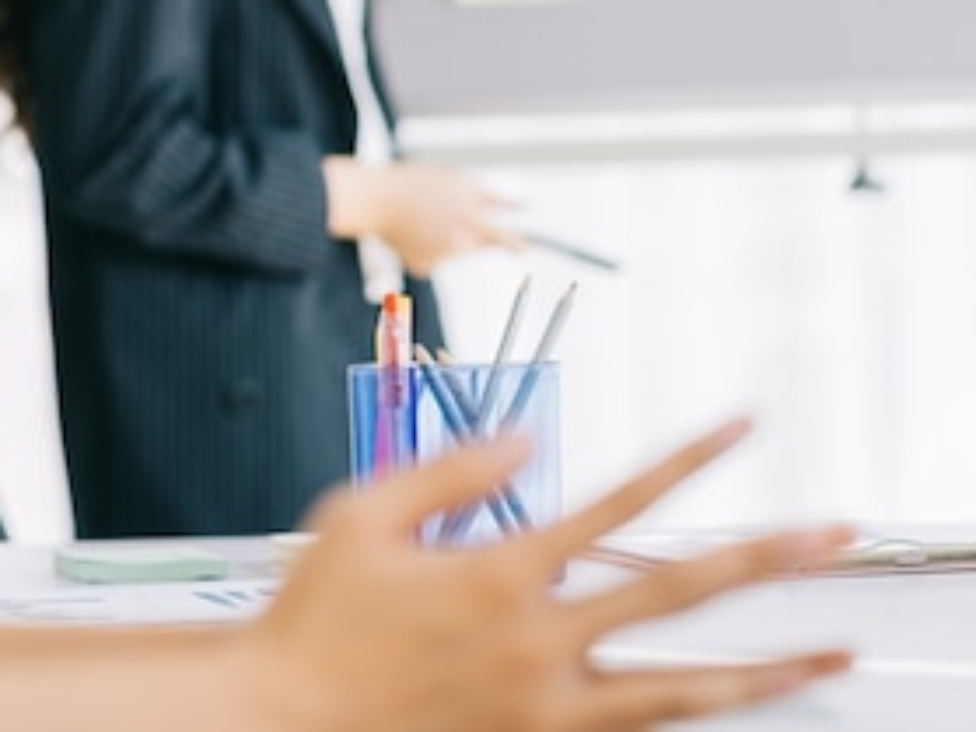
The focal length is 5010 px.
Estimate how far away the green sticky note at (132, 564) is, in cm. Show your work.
Edges: (54, 567), (231, 563)
Real size parallel to the image plane ≈ 9.7 cm
Size in the image = √((231 − 54)² + (567 − 563)²) = 177 px
Distance from the camera = focal length × real size / size in the image = 5010 × 9.7 / 177 = 274.6 cm
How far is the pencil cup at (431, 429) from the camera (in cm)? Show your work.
Edges: (349, 450), (560, 450)
Real size parallel to the image plane ≈ 11.3 cm
Size in the image = 560 − 349 = 211 px
Distance from the camera = focal length × real size / size in the image = 5010 × 11.3 / 211 = 268.3 cm
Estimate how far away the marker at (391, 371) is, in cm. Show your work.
Edges: (396, 291), (392, 470)
Real size parallel to the image plane ≈ 9.5 cm
Size in the image = √((396 − 392)² + (470 − 291)²) = 179 px
Distance from the camera = focal length × real size / size in the image = 5010 × 9.5 / 179 = 265.9 cm
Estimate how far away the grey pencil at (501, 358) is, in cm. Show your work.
Edges: (533, 277), (471, 426)
Real size parallel to the image plane ≈ 8.6 cm
Size in the image = √((533 − 471)² + (426 − 277)²) = 161 px
Distance from the camera = focal length × real size / size in the image = 5010 × 8.6 / 161 = 267.6 cm
